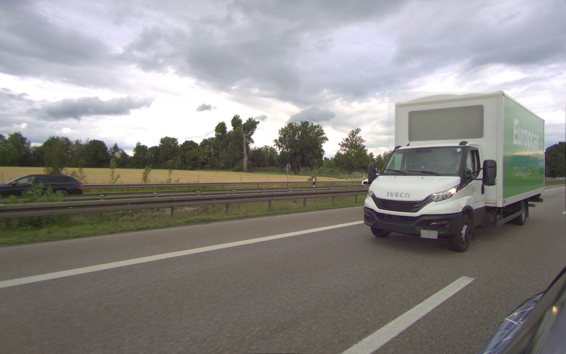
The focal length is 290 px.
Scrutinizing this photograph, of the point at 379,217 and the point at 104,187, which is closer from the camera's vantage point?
the point at 379,217

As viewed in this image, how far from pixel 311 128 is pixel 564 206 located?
2562 inches

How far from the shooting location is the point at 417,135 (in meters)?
8.20

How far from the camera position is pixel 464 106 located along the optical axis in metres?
7.24

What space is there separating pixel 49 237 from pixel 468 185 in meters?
9.07

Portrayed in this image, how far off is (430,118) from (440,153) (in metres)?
1.01

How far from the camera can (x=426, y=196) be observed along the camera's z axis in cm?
583

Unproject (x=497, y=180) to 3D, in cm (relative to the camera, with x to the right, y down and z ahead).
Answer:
(504, 15, 675)

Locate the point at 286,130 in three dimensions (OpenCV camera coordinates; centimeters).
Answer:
(182, -1099, 7687)

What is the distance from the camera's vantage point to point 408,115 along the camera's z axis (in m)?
8.38

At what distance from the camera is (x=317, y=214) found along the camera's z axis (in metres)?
10.9

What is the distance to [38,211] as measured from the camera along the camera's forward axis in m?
6.89

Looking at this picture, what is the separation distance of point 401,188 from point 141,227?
6.65 m

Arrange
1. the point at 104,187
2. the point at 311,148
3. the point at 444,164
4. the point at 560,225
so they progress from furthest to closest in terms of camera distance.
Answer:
the point at 311,148 → the point at 104,187 → the point at 560,225 → the point at 444,164

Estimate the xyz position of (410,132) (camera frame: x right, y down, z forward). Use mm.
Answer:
(3737, -1129, 8355)

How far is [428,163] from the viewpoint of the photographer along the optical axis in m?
7.72

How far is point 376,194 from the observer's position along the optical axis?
22.4 ft

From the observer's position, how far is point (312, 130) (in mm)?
77525

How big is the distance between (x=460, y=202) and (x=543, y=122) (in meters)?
7.10

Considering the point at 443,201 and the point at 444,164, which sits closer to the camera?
the point at 443,201

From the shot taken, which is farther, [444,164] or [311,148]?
[311,148]

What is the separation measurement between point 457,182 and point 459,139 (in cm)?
215

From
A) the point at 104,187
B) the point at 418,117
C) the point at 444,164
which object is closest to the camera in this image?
the point at 444,164
